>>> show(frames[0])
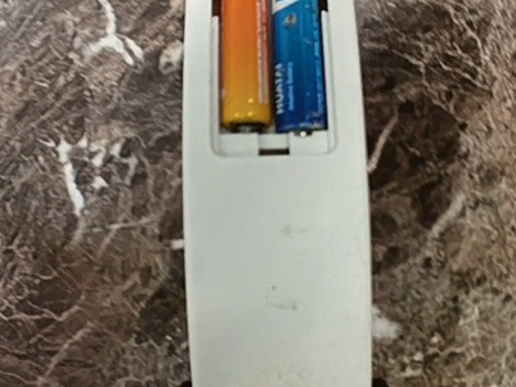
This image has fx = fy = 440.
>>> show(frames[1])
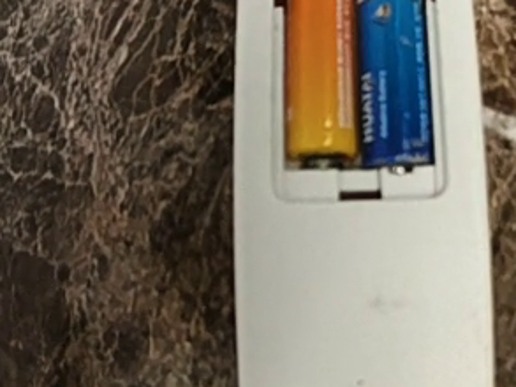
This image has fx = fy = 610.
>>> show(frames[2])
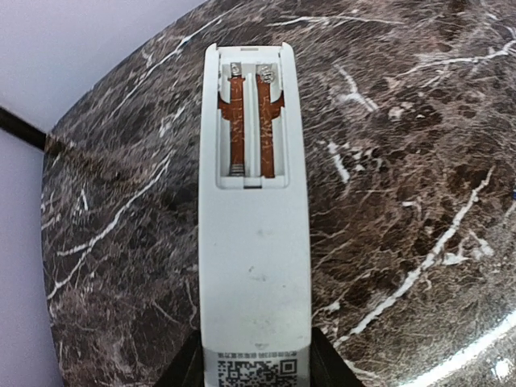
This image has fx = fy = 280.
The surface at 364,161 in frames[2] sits 21 cm from the camera.
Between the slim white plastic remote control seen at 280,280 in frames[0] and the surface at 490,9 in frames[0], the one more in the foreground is the slim white plastic remote control seen at 280,280 in frames[0].
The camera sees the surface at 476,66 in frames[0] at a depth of 14 cm.
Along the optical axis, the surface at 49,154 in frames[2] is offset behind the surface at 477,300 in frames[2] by 28 cm.
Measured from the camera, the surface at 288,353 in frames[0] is 8 cm away.
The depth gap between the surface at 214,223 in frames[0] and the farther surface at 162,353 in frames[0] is 7 cm.
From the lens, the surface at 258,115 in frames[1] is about 9 cm away.
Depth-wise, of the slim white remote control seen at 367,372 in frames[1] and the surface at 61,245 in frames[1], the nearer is the slim white remote control seen at 367,372 in frames[1].
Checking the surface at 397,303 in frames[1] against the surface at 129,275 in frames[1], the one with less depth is the surface at 397,303 in frames[1].
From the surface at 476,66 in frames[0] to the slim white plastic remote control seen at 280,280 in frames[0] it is 12 cm.
